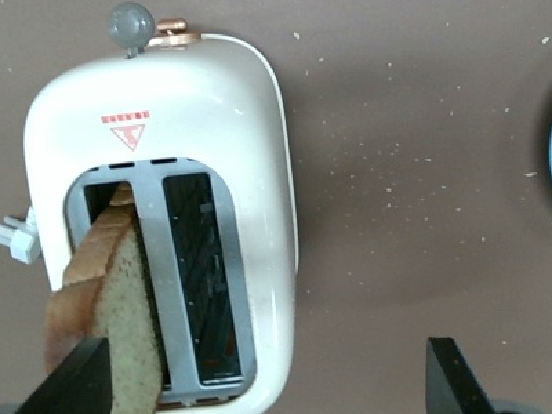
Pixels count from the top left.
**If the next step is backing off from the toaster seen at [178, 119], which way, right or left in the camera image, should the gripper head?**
right

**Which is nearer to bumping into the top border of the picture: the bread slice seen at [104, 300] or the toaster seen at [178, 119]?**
the toaster

